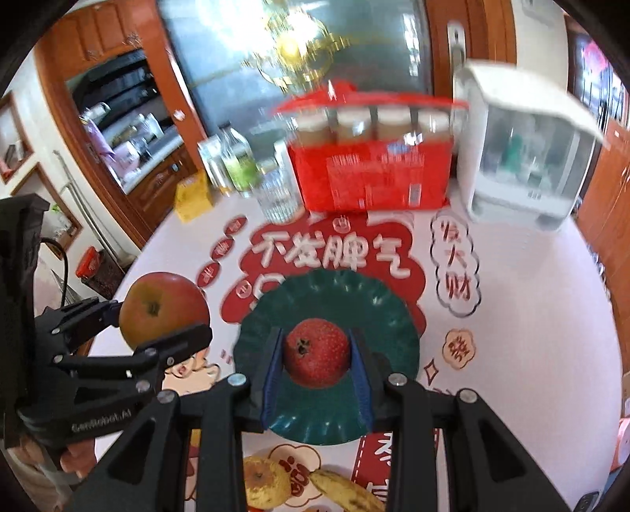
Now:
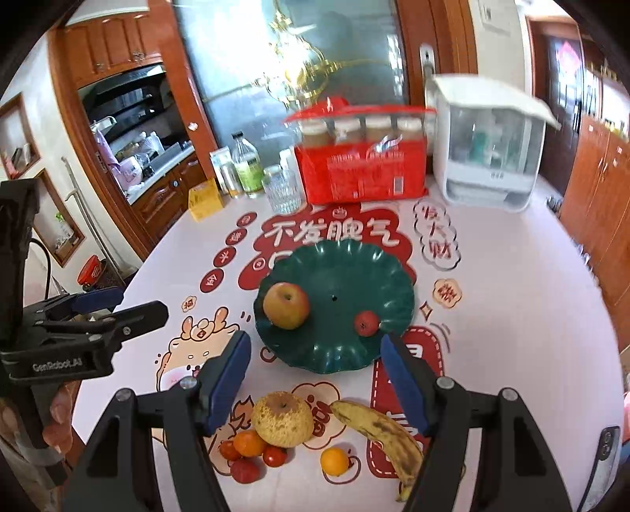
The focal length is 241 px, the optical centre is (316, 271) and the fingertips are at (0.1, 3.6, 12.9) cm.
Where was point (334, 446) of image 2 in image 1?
[311, 507]
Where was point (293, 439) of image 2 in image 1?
[268, 507]
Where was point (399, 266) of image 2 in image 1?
[404, 313]
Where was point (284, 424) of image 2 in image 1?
[259, 497]
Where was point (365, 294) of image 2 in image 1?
[362, 347]
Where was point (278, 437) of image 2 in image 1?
[253, 504]
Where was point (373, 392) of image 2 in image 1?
[357, 462]
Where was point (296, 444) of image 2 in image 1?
[271, 508]
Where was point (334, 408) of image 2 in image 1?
[312, 479]
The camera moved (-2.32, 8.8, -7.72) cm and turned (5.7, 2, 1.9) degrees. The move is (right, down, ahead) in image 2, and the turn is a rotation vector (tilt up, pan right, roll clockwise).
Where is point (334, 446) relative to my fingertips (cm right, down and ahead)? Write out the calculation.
Same point in image 1: (311, 507)
Lens distortion: too large to triangulate
Depth by eye ≈ 22.8 cm
Right of the camera ≈ 2.2 cm
Down from the camera ≈ 20.7 cm
From the fingertips = (right, down, depth) − fingertips = (2.2, 20.7, 22.8) − (0.1, 3.6, 12.9) = (2.1, 17.1, 9.9) cm
Between the fingers? no
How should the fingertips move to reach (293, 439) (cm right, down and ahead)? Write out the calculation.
Same point in image 1: (268, 507)
Lens distortion: too large to triangulate
Depth by eye ≈ 20.6 cm
Right of the camera ≈ -2.4 cm
Down from the camera ≈ 17.5 cm
From the fingertips = (right, down, depth) − fingertips = (-2.4, 17.5, 20.6) − (0.1, 3.6, 12.9) = (-2.5, 13.9, 7.7) cm
Between the fingers? no
